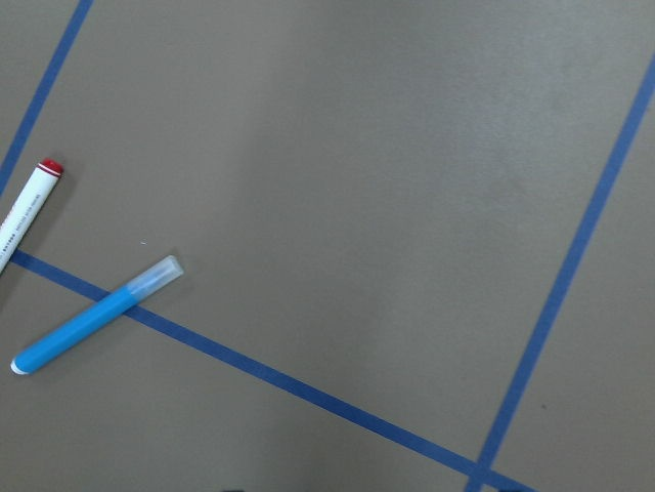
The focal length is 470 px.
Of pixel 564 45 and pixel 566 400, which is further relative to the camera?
pixel 564 45

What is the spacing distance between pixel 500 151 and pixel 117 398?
31.7 cm

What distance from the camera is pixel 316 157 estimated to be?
0.335m

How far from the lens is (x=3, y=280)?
0.340 m

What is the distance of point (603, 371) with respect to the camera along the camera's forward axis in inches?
12.25

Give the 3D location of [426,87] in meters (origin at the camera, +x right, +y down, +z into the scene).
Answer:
(0.070, -0.111, 0.335)

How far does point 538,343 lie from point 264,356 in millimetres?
185

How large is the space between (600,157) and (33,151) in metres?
0.405

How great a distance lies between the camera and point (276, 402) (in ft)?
1.055

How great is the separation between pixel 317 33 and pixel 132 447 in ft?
1.049

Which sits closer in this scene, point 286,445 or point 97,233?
point 286,445

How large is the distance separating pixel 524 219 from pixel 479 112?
0.081 metres

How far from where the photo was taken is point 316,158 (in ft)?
1.098

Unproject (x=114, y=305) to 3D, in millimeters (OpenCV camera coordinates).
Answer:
(-146, 42, 322)

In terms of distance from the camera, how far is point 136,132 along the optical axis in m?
0.344

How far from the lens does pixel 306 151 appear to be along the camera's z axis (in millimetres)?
336

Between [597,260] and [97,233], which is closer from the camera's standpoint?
[597,260]

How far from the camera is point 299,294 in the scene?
327 mm

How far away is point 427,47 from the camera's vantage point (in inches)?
13.28

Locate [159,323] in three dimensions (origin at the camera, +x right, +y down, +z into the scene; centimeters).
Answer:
(-11.8, 5.5, 33.0)

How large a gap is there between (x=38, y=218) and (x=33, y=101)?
0.088 metres
